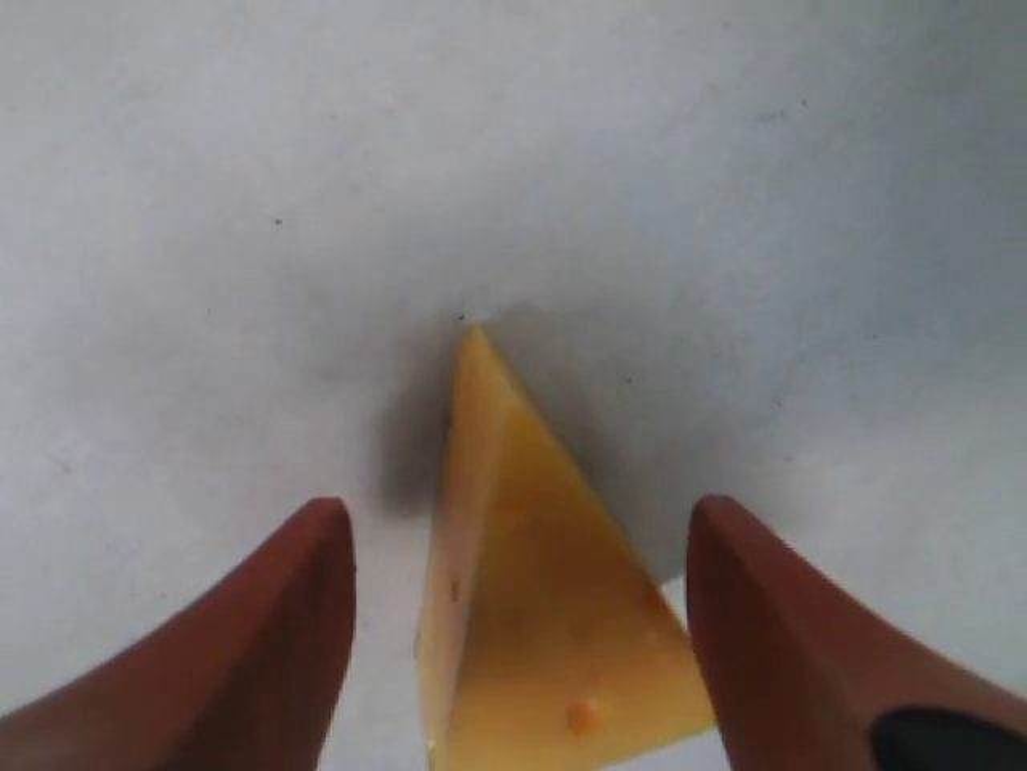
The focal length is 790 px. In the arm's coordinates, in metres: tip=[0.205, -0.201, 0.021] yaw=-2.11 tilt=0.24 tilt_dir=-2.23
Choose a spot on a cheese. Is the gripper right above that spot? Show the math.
Cheese: pixel (557, 665)
Going straight down, the gripper lands at: (522, 560)
Gap right in the image ≈ 0.002 m
Gap up in the image ≈ -0.008 m
Image right, in the arm's axes = (cos(yaw), sin(yaw)) = (cos(-2.11), sin(-2.11)) = (-0.513, -0.858)
Image up, in the arm's axes = (-sin(yaw), cos(yaw)) = (0.858, -0.513)
Move = gap right × image right + gap up × image up = 0.002 × (-0.513, -0.858) + (-0.008) × (0.858, -0.513) = (-0.008, 0.002) m
Goal = tip + move = (0.205, -0.201) + (-0.008, 0.002) = (0.197, -0.199) m
Distance to move = √((-0.008)² + 0.002²) = 0.008 m
Lined up (within 0.02 m)? 0.008 < 0.02, so yes
